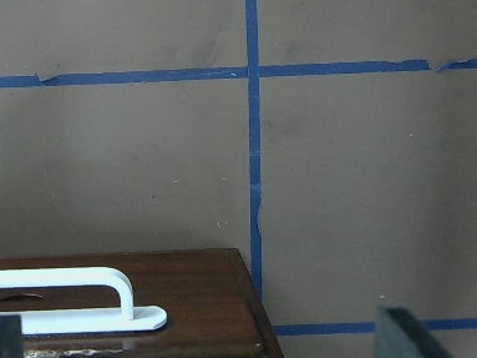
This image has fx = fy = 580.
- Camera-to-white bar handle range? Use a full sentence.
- The range from the camera to the white bar handle is 15 in.
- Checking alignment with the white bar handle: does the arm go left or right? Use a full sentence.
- Relative to the end effector, the white bar handle falls on the left.
